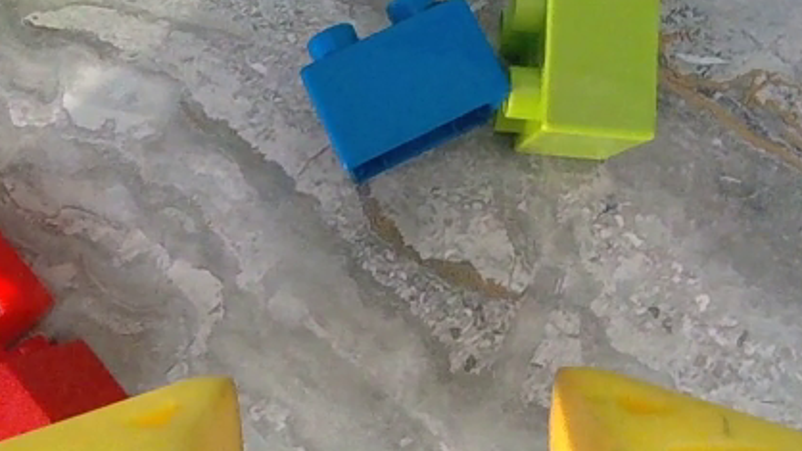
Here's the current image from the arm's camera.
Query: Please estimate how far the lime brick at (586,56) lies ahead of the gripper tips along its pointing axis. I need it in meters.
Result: About 0.05 m.
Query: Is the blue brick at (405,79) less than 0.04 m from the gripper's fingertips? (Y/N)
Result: N.
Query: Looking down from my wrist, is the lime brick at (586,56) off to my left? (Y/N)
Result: N.
